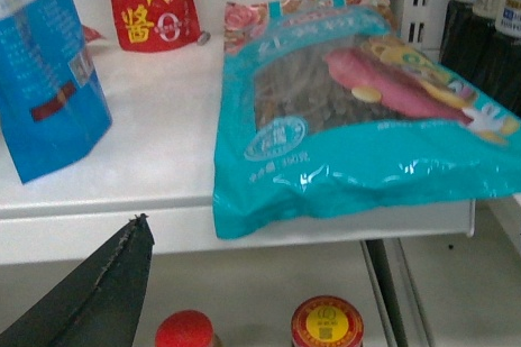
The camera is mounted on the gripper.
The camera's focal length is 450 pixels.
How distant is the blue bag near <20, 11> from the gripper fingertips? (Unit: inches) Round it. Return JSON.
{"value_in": 11}
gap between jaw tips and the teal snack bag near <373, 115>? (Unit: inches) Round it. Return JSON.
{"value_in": 8}
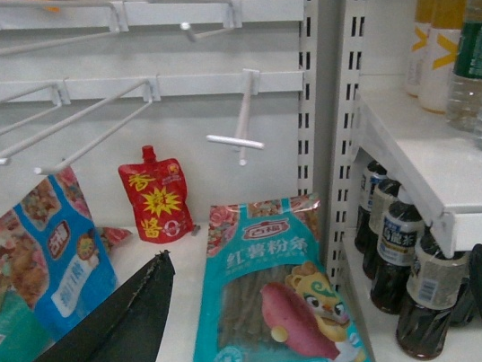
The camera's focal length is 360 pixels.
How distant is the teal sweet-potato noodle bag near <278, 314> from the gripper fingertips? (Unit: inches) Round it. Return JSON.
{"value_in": 14}
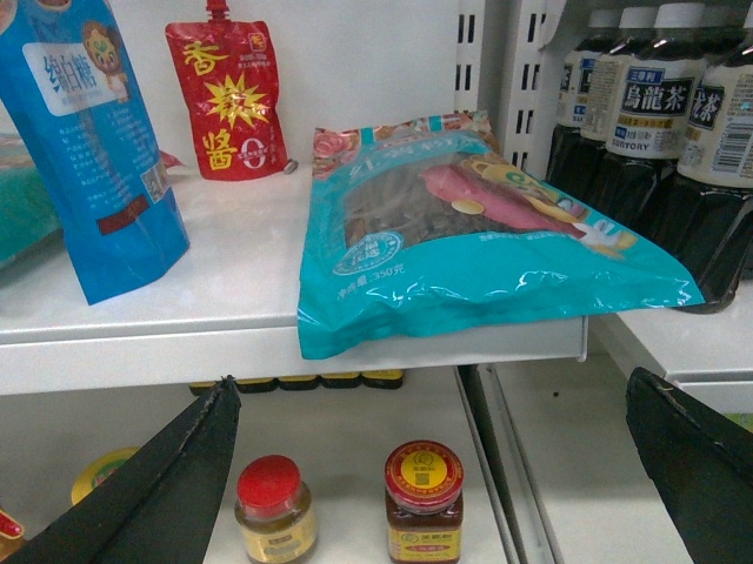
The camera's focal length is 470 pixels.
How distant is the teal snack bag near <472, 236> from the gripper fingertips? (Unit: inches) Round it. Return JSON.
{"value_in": 7}
